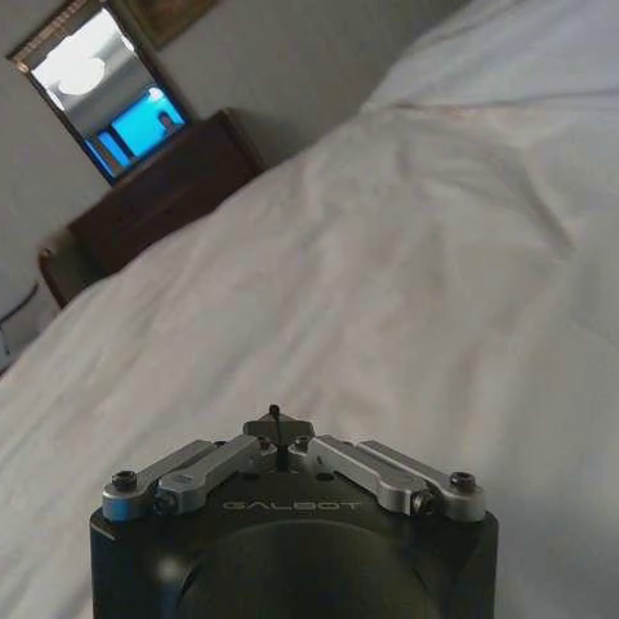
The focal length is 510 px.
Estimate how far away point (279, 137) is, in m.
3.25
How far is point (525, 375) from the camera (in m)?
0.23
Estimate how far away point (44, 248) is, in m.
2.85
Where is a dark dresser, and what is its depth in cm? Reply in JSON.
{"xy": [209, 160], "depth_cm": 283.1}
